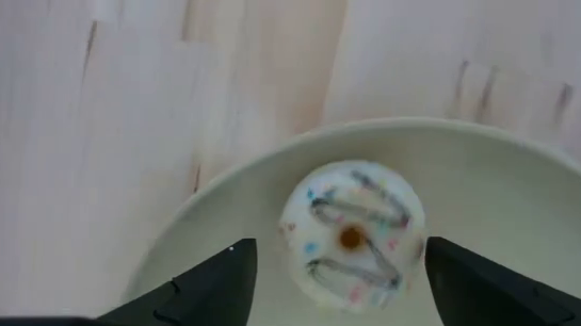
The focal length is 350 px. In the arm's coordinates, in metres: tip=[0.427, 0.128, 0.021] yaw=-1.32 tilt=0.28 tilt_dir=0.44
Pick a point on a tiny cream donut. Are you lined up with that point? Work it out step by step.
Tiny cream donut: at (351, 222)
Going straight down, the gripper lands at: (344, 255)
Offset right in the image ≈ 0.003 m
Offset up in the image ≈ 0.011 m
Image right, in the arm's axes = (cos(yaw), sin(yaw)) = (cos(-1.32), sin(-1.32)) = (0.248, -0.969)
Image up, in the arm's axes = (-sin(yaw), cos(yaw)) = (0.969, 0.248)
Move = offset right · image right + offset up · image up = 0.003 · (0.248, -0.969) + 0.011 · (0.969, 0.248) = (0.011, 0.000) m
Target = tip + move = (0.427, 0.128) + (0.011, 0.000) = (0.438, 0.128) m
Distance to move = √(0.011² + 0.000²) = 0.011 m
Lined up (within 0.02 m)? 0.011 < 0.02, so yes
